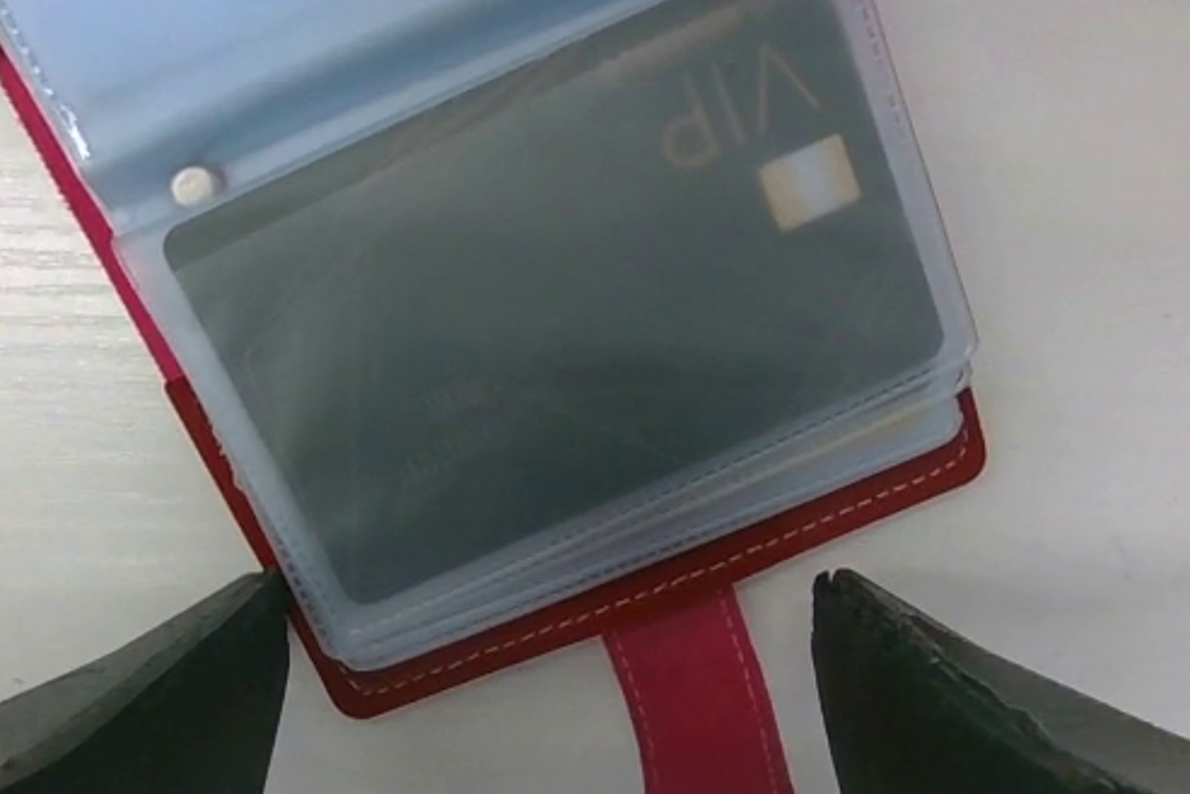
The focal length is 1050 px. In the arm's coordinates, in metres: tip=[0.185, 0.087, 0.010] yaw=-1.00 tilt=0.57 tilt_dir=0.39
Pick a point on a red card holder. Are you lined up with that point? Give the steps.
Red card holder: pixel (657, 611)
Spot straight below the gripper: (546, 589)
Error right in the image ≈ 0.017 m
Error up in the image ≈ -0.006 m
Image right, in the arm's axes = (cos(yaw), sin(yaw)) = (cos(-1.00), sin(-1.00)) = (0.540, -0.841)
Image up, in the arm's axes = (-sin(yaw), cos(yaw)) = (0.841, 0.540)
Move = error right × image right + error up × image up = 0.017 × (0.540, -0.841) + (-0.006) × (0.841, 0.540) = (0.004, -0.018) m
Goal = tip + move = (0.185, 0.087) + (0.004, -0.018) = (0.189, 0.069) m
Length of the move = √(0.004² + (-0.018)²) = 0.018 m
Lined up (within 0.02 m)? 0.018 < 0.02, so yes
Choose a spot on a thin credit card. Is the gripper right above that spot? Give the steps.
Thin credit card: pixel (580, 285)
Spot straight below the gripper: (546, 589)
Error right in the image ≈ 0.003 m
Error up in the image ≈ 0.044 m
Image right, in the arm's axes = (cos(yaw), sin(yaw)) = (cos(-1.00), sin(-1.00)) = (0.540, -0.841)
Image up, in the arm's axes = (-sin(yaw), cos(yaw)) = (0.841, 0.540)
Move = error right × image right + error up × image up = 0.003 × (0.540, -0.841) + 0.044 × (0.841, 0.540) = (0.039, 0.021) m
Goal = tip + move = (0.185, 0.087) + (0.039, 0.021) = (0.224, 0.108) m
Length of the move = √(0.039² + 0.021²) = 0.044 m
Lined up (within 0.02 m)? 0.044 ≥ 0.02, so no
